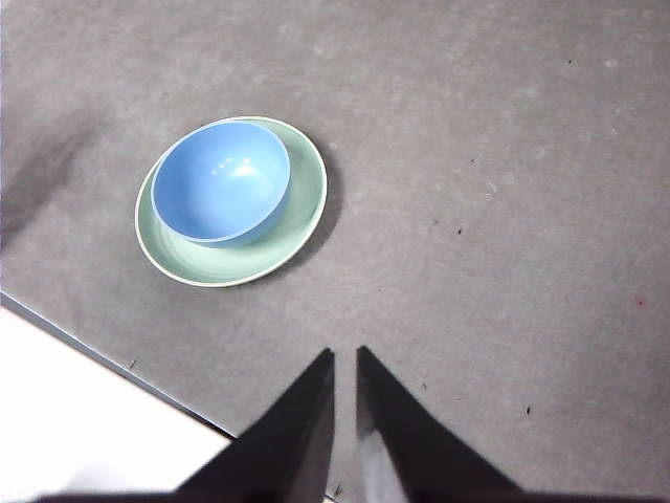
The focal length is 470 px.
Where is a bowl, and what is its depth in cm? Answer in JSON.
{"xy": [221, 181], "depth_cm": 49.2}
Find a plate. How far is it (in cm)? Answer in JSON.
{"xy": [305, 200], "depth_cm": 47.4}
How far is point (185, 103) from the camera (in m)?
0.573
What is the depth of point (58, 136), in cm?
58.0
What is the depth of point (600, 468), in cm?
35.0
